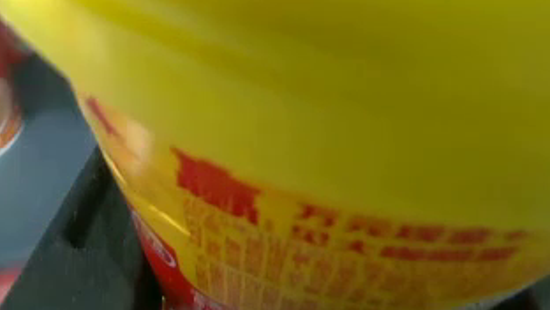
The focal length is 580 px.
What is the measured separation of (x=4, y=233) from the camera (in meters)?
0.33

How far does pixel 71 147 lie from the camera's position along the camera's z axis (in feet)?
1.23

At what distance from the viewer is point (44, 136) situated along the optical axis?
383 millimetres

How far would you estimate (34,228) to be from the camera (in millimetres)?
333

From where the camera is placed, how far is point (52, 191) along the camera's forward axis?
1.151 ft

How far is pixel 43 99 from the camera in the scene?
0.41 meters
